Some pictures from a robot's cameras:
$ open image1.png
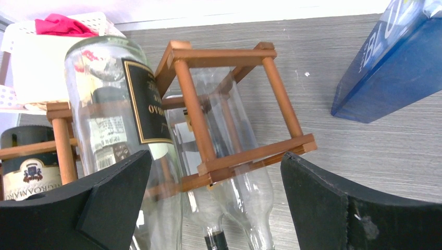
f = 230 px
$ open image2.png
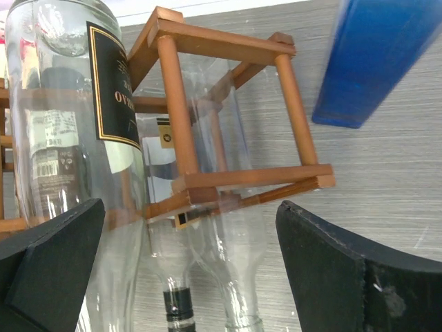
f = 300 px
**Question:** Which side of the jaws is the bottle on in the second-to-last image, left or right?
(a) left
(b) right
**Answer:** (a)

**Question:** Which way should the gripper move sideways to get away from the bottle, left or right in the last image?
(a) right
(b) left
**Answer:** (a)

